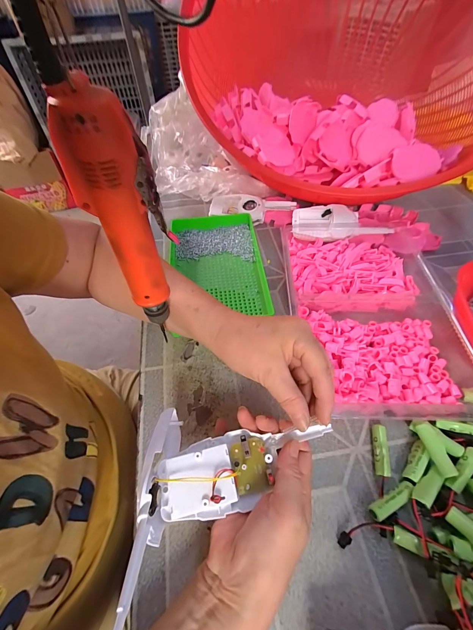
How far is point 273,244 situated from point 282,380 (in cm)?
34.8

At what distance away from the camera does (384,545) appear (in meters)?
0.260

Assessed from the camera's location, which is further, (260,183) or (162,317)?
(260,183)

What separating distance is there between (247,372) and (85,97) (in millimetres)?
211

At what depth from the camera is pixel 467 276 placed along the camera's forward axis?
37.9 cm

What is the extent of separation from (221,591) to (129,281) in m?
0.244

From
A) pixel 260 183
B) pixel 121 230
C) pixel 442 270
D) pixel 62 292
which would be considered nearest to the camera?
pixel 121 230

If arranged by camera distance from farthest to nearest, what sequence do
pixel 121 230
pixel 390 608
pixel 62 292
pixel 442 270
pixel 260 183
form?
pixel 260 183 → pixel 442 270 → pixel 62 292 → pixel 390 608 → pixel 121 230

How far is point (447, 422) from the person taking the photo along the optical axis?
309mm

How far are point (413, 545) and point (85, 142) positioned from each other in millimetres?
396

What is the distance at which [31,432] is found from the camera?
0.218 meters

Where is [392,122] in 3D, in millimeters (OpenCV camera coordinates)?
(280, -346, 504)

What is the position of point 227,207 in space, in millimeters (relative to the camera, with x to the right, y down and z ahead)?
(-17, -212, 549)

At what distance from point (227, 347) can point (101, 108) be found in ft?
0.603

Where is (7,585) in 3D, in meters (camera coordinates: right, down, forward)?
(-0.146, 0.173, 0.178)

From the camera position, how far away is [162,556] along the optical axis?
25.9cm

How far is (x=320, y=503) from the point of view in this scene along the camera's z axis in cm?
28.1

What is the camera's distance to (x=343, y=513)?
27.5 cm

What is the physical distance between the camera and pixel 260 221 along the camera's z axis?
1.786ft

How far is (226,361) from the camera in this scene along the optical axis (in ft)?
0.845

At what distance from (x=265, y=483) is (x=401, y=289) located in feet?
1.069

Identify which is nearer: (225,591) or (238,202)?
(225,591)

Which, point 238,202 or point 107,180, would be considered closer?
point 107,180
